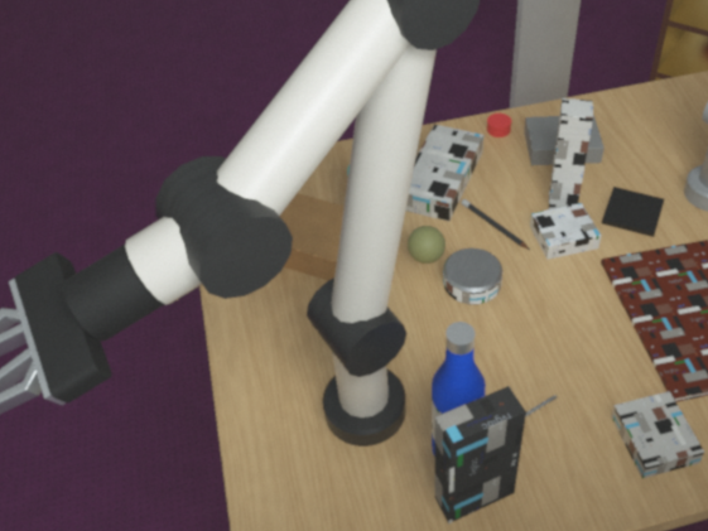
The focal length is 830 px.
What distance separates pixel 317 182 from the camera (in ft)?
4.492

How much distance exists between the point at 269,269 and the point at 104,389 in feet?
5.226

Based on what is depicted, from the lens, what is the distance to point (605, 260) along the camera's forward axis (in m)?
1.198

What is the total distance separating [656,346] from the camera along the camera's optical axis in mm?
1090

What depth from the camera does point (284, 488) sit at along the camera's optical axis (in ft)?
3.303

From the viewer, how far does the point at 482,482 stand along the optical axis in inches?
36.25

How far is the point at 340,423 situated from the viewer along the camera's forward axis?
1.020 metres

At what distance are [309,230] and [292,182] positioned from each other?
1.882ft

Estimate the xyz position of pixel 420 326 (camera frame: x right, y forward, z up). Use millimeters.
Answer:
(93, 1154, -84)

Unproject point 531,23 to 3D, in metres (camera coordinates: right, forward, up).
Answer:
(0.493, 2.239, 0.672)

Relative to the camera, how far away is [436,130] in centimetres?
137.8

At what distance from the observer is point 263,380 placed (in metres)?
1.113

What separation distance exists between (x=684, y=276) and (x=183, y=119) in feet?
6.762

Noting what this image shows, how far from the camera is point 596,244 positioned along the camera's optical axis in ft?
3.994

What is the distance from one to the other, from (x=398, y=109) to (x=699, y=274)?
662mm

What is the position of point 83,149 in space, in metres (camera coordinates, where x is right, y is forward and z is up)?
(-0.895, 2.778, 0.387)
